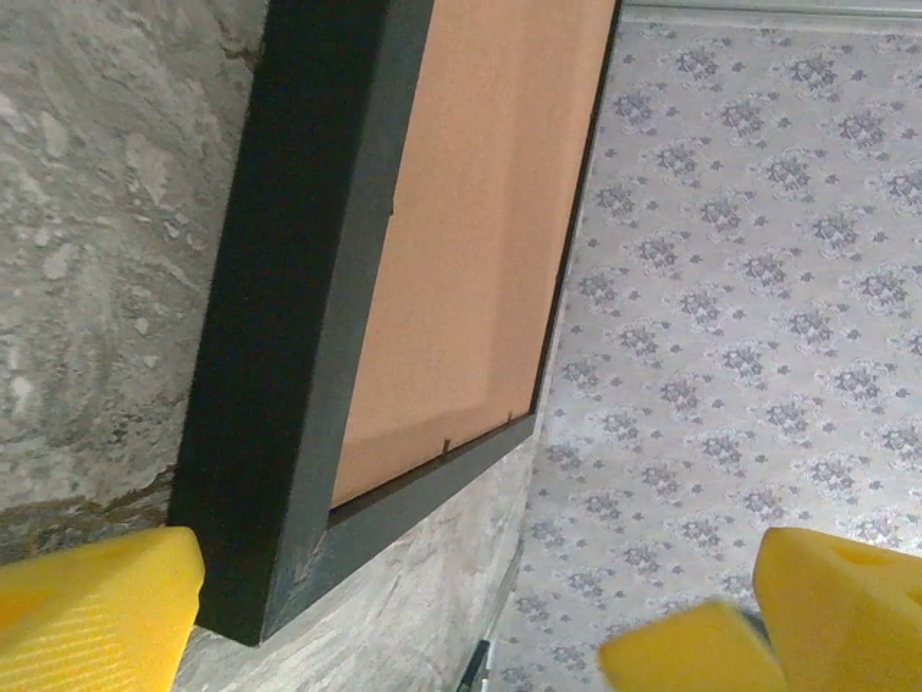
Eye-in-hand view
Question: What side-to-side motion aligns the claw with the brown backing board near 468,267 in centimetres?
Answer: left: 0.3 cm

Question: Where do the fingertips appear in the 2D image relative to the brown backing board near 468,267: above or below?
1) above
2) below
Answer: 2

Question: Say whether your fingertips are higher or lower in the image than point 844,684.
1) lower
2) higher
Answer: 2

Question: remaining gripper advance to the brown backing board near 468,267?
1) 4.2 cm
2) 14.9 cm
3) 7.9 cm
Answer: 2

